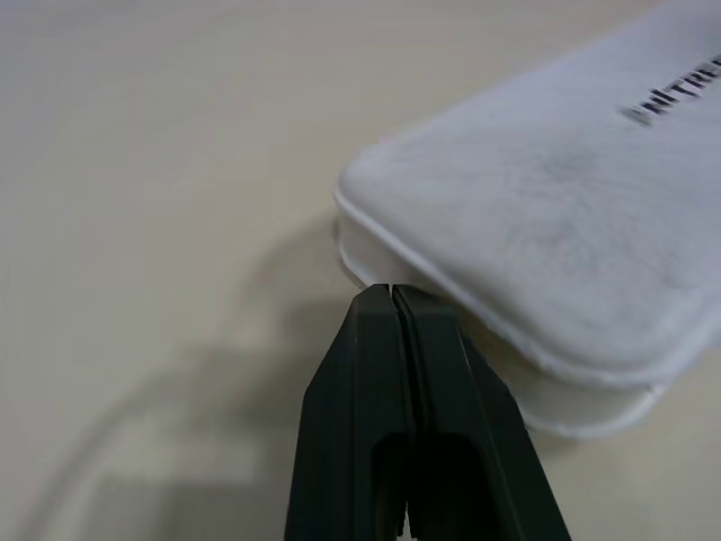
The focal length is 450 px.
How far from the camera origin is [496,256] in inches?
3.42

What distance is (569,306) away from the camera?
0.257 ft

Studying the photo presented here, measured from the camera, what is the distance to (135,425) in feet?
0.361

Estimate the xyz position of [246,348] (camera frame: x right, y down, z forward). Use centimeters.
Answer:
(-3.1, 2.1, 12.0)

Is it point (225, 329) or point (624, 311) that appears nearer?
point (624, 311)

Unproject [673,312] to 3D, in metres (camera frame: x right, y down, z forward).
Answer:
(0.056, 0.007, 0.079)

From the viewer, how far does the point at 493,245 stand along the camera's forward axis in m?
0.089

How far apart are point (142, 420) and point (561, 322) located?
100 mm

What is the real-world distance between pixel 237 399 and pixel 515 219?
79mm

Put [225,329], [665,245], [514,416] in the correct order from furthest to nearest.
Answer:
[225,329] > [665,245] > [514,416]

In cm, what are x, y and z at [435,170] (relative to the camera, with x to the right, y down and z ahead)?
(1.8, -2.5, 10.8)

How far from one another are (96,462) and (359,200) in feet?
0.295

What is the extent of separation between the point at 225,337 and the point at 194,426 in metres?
0.025

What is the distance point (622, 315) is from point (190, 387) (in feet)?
0.329

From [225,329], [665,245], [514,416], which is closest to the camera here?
[514,416]

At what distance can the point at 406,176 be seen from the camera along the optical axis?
10.8 centimetres

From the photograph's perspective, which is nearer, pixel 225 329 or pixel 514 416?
pixel 514 416

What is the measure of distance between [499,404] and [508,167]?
0.214 ft

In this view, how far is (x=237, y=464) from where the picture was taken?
10.3 centimetres

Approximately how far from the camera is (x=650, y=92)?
12.9 centimetres

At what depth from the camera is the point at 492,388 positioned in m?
0.065

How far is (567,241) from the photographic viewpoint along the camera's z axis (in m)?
0.089
